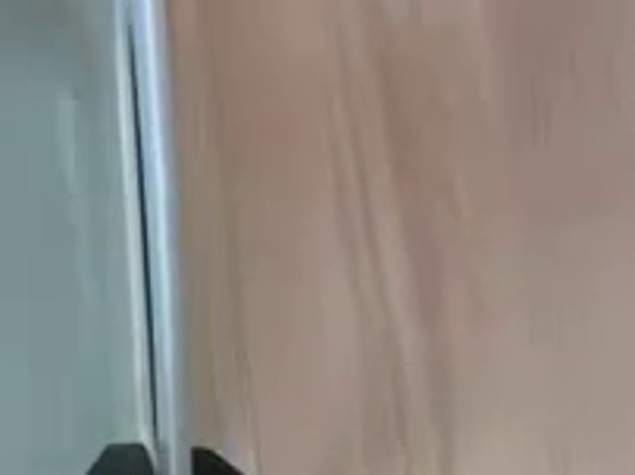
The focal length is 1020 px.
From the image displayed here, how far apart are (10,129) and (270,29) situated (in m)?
0.119

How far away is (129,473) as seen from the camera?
0.310 feet

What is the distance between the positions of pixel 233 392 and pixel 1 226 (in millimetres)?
113

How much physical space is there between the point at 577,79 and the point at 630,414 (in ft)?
0.290

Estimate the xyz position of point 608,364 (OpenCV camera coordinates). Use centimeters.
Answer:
(7.3, 3.4, 28.4)

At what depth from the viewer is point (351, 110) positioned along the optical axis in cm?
28.6

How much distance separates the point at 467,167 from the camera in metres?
0.286

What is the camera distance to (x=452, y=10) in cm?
29.0

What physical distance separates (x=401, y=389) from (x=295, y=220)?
2.10 inches

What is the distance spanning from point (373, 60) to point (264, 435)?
10.5 cm

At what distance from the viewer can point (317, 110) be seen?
0.935 ft

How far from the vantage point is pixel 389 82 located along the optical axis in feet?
0.942

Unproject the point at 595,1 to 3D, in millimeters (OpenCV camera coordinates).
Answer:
(70, -61, 292)

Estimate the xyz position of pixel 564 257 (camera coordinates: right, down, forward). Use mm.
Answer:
(62, 6, 286)

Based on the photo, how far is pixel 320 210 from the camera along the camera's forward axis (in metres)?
0.283

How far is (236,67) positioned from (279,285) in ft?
0.201

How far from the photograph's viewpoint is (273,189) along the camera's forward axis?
28.2 centimetres

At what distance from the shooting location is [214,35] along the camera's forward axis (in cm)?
28.5
